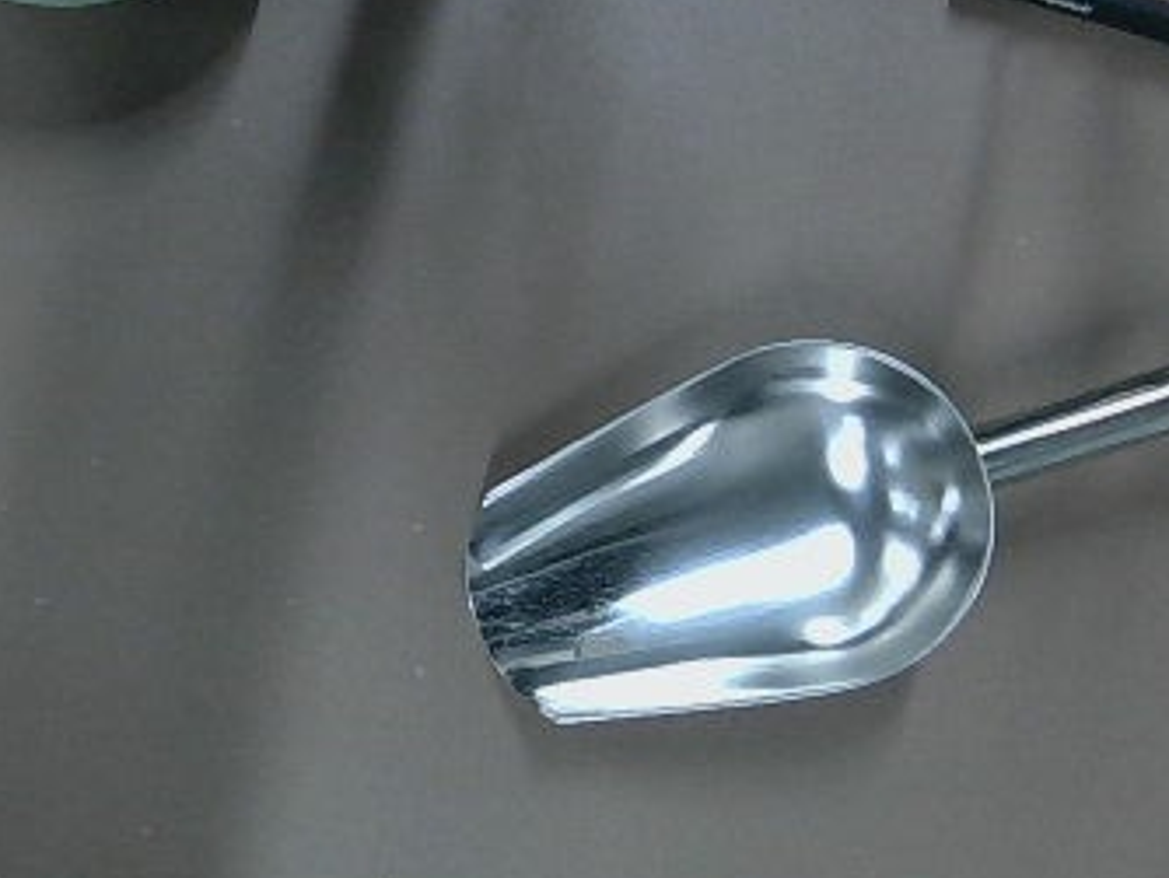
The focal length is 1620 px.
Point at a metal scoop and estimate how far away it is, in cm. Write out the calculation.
Location: (771, 533)
Endpoints: (879, 356), (917, 658)
Span in the image = sqrt((917 - 879)^2 + (658 - 356)^2) = 304 px
Physical span: about 8.4 cm
Distance = focal length * physical span / span in the image = 1620 * 8.4 / 304 = 44.8 cm
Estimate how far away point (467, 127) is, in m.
0.49
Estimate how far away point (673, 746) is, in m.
0.48
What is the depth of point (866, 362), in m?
0.45
